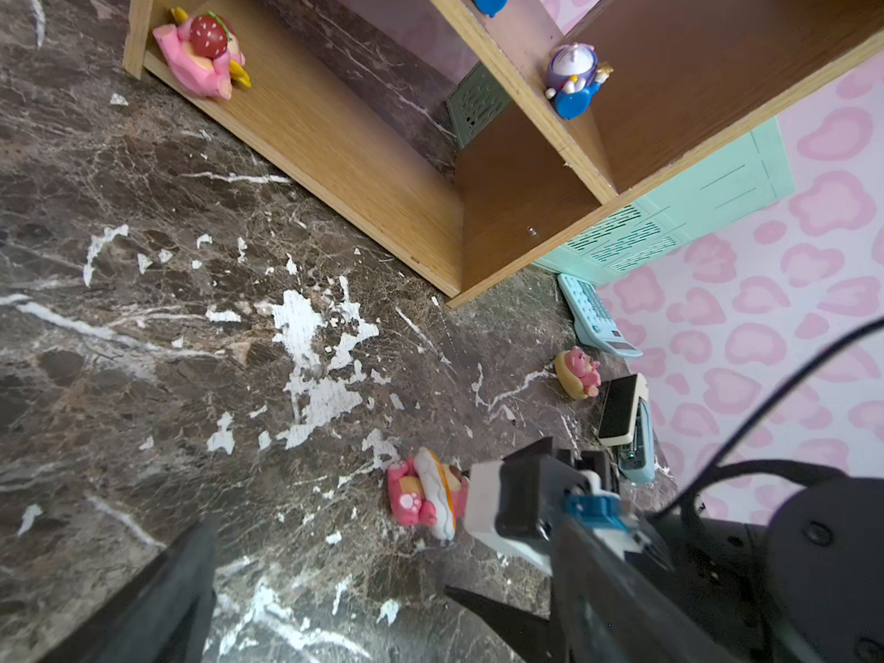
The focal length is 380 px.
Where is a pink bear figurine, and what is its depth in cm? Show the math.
Pixel: (575, 370)
Opposite edges: (558, 377), (597, 368)
Size in pixels = √((597 - 558)² + (377 - 368)²) = 40 px
Actual size ≈ 4.9 cm
Depth = focal length · actual size / size in pixels = 380 · 4.9 / 40 = 46.6 cm
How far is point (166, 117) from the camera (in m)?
0.26
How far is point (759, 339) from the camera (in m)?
0.61
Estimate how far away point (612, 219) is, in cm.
48.9
